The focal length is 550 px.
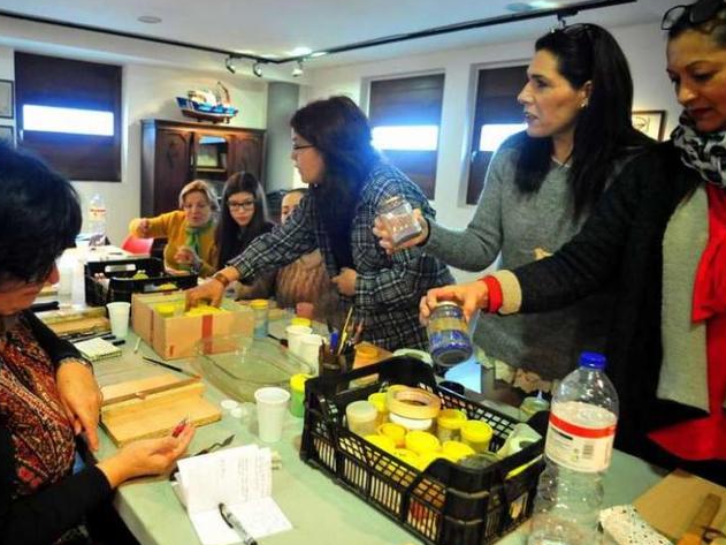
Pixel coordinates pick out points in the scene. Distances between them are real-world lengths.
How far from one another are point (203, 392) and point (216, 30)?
13.0 ft

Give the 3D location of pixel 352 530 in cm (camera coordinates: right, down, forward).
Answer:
(-2, 43, 93)

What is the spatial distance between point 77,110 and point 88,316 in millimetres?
4370

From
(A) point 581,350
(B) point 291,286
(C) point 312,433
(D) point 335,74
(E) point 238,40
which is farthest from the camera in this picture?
(D) point 335,74

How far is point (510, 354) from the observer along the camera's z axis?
156 cm

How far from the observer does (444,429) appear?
3.57 ft

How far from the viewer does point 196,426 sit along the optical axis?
1206mm

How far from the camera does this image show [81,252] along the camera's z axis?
352 centimetres

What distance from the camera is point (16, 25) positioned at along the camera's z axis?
4286mm

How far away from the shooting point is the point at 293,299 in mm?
2539

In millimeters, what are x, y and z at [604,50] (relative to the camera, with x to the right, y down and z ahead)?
(583, -541, 1406)

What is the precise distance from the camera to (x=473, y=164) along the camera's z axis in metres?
5.20

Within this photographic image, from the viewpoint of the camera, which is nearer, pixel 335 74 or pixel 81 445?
pixel 81 445

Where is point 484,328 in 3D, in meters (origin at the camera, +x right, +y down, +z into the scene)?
(0.35, 0.16, 1.64)

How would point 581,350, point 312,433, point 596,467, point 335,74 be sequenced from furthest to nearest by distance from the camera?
point 335,74 > point 581,350 > point 312,433 > point 596,467

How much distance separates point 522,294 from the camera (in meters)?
1.24

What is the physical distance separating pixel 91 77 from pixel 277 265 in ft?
14.6

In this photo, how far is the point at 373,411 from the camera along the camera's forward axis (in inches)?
42.3

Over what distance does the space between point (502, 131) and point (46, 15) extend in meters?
3.91

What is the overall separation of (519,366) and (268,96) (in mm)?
5611

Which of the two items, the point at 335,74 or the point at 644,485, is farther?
the point at 335,74

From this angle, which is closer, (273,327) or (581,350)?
(581,350)

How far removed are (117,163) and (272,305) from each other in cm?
423
